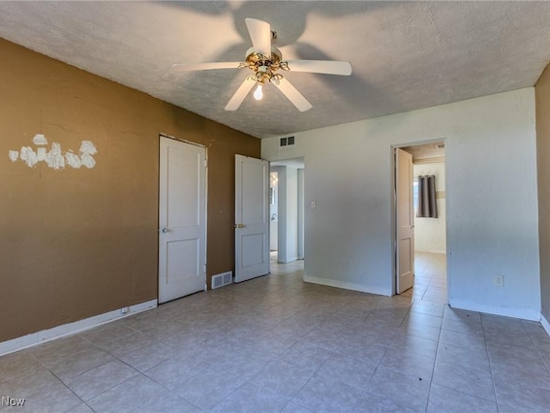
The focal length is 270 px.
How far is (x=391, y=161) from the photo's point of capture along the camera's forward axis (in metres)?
3.76

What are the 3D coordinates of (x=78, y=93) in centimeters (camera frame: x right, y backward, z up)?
(-189, -267, 109)

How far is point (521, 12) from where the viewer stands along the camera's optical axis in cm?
179

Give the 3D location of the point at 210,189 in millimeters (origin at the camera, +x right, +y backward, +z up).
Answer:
(-949, -4066, 253)

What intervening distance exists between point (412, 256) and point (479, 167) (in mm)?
1727

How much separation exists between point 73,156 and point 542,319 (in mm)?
4910

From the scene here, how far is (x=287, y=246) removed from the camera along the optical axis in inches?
244

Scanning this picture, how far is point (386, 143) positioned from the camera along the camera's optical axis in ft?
12.4

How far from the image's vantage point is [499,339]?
2.42 metres

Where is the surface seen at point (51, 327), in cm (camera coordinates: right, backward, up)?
(-200, -250, -108)

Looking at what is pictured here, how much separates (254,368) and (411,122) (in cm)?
343

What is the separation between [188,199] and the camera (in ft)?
12.3

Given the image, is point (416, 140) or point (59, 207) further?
point (416, 140)

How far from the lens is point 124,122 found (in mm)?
3038

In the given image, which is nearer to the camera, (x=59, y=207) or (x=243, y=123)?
(x=59, y=207)

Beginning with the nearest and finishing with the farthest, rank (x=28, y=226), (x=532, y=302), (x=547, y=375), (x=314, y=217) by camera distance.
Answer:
1. (x=547, y=375)
2. (x=28, y=226)
3. (x=532, y=302)
4. (x=314, y=217)

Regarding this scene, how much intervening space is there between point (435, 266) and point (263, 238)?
3.77 metres

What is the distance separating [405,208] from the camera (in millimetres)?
4069

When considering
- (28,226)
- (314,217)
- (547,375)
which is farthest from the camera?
(314,217)

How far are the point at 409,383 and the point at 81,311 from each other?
2916 mm

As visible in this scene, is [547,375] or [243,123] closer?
[547,375]

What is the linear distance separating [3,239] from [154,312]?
1529mm

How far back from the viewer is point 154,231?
10.9ft
